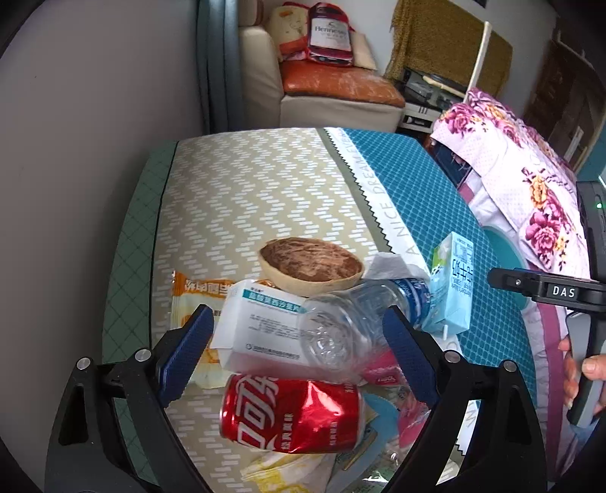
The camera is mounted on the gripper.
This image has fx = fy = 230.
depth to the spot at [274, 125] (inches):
39.5
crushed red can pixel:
[292, 413]
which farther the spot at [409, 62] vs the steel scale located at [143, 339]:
No steel scale in view.
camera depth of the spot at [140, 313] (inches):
8.2
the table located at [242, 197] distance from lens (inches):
12.1
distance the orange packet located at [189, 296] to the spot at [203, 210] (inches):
5.4
